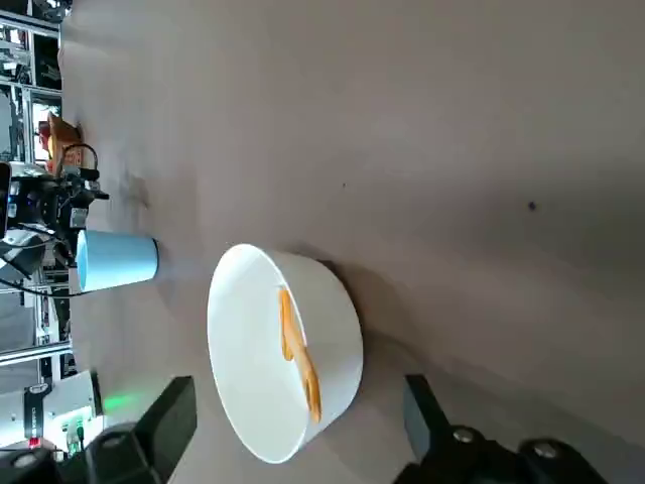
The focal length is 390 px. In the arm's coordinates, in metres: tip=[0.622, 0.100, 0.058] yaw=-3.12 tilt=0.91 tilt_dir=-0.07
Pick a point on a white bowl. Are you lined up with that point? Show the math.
White bowl: at (260, 390)
Going straight down, the gripper lands at: (401, 350)
Gap right in the picture ≈ -0.093 m
Gap up in the picture ≈ -0.043 m
Picture right, in the arm's axes = (cos(yaw), sin(yaw)) = (cos(-3.12), sin(-3.12)) = (-1.000, -0.022)
Picture up, in the arm's axes = (-sin(yaw), cos(yaw)) = (0.022, -1.000)
Move = gap right * picture right + gap up * picture up = -0.093 * (-1.000, -0.022) + (-0.043) * (0.022, -1.000) = (0.092, 0.045) m
New position = tip + move = (0.622, 0.100) + (0.092, 0.045) = (0.714, 0.145) m
Distance to move = sqrt(0.092^2 + 0.045^2) = 0.102 m
Lined up (within 0.02 m)? 0.102 >= 0.02, so no
